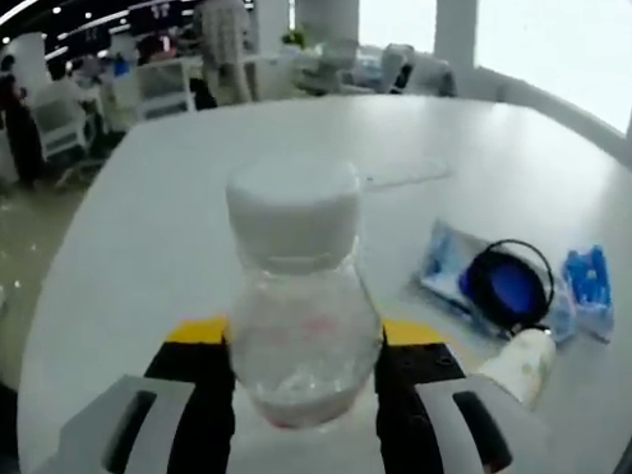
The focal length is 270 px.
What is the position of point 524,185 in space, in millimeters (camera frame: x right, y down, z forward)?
(439, -91, 437)

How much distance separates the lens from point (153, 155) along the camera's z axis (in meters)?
0.493

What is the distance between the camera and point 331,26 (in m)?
4.089

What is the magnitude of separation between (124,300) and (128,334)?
4.4cm

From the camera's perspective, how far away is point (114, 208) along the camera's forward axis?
343mm

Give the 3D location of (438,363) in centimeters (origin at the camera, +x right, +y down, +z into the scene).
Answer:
(3.9, 4.1, 7.3)

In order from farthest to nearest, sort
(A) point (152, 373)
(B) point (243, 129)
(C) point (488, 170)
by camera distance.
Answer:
(B) point (243, 129)
(C) point (488, 170)
(A) point (152, 373)

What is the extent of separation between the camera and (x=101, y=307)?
0.215 meters

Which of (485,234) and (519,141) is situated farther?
(519,141)

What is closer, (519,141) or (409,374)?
(409,374)

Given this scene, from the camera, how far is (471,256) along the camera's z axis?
0.271m

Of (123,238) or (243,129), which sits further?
(243,129)

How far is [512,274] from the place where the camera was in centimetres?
24.2

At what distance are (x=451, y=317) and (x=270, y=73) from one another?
298.0cm

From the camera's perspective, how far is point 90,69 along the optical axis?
1747mm

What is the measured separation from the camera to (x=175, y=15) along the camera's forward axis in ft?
5.786

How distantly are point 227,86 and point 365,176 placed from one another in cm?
238.5

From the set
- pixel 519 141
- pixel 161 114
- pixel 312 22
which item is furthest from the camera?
pixel 312 22

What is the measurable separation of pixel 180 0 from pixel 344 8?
318.7 centimetres

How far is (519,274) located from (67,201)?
2700 mm

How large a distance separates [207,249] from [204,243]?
0.041ft

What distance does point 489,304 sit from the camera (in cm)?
22.1

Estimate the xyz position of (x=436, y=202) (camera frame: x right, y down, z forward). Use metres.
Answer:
(0.182, -0.048, 0.379)
